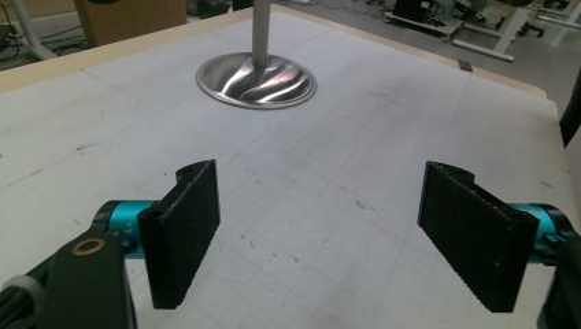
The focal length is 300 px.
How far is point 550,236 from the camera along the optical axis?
0.07 m

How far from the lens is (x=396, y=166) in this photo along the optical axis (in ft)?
0.92

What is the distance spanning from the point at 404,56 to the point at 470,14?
11.639ft

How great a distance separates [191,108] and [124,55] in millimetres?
158

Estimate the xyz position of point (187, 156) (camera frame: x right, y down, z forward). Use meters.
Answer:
(-0.089, -0.007, 0.254)

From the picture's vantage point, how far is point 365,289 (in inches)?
7.29

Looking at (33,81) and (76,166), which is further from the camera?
(33,81)

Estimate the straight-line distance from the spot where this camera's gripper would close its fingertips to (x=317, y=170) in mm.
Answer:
149

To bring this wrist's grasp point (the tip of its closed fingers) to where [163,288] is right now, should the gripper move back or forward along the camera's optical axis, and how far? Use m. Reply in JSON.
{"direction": "back", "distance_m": 0.041}

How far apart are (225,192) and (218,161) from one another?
0.04 meters

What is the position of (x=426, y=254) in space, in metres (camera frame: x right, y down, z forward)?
(0.097, 0.064, 0.211)

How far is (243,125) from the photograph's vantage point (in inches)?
11.73

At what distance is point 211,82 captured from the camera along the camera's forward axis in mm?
345

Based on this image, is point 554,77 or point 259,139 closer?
point 259,139

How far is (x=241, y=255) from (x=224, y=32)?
1.328ft

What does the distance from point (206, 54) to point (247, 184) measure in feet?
0.83

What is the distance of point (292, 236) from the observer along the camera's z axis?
20.8cm

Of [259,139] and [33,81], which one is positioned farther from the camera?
[33,81]

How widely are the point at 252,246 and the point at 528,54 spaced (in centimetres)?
374.5

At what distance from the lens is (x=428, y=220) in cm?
9.8

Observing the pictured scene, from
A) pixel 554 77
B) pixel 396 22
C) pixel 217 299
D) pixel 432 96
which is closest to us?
pixel 217 299

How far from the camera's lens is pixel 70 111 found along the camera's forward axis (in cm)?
28.0

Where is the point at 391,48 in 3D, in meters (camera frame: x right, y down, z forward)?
(0.178, -0.205, 0.524)

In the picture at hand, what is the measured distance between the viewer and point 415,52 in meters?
0.54

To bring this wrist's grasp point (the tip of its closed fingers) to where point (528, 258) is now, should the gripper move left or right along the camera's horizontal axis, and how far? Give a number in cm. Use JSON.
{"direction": "right", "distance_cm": 4.3}

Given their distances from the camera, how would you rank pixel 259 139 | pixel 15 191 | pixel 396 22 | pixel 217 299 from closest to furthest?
pixel 217 299, pixel 15 191, pixel 259 139, pixel 396 22

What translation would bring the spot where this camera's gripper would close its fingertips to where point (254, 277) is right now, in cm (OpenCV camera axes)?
(-3.2, 6.2, 6.9)
